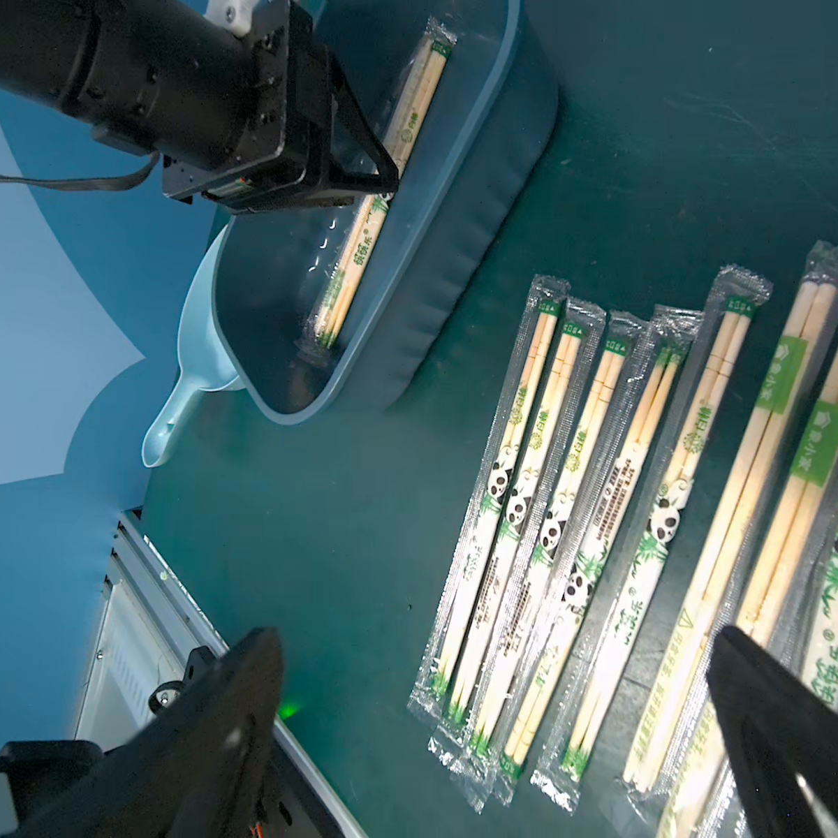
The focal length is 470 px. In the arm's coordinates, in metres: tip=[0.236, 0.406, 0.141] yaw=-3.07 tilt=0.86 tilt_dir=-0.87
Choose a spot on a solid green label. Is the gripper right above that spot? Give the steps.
Solid green label: pixel (822, 434)
Going straight down, the gripper lands at: (659, 585)
Offset right in the image ≈ 0.063 m
Offset up in the image ≈ 0.055 m
Image right, in the arm's axes = (cos(yaw), sin(yaw)) = (cos(-3.07), sin(-3.07)) = (-0.997, -0.072)
Image up, in the arm's axes = (-sin(yaw), cos(yaw)) = (0.072, -0.997)
Move = offset right · image right + offset up · image up = 0.063 · (-0.997, -0.072) + 0.055 · (0.072, -0.997) = (-0.059, -0.059) m
Target = tip + move = (0.236, 0.406) + (-0.059, -0.059) = (0.177, 0.347) m
Length of the move = √((-0.059)² + (-0.059)²) = 0.083 m
Lined up (within 0.02 m)? 0.083 ≥ 0.02, so no
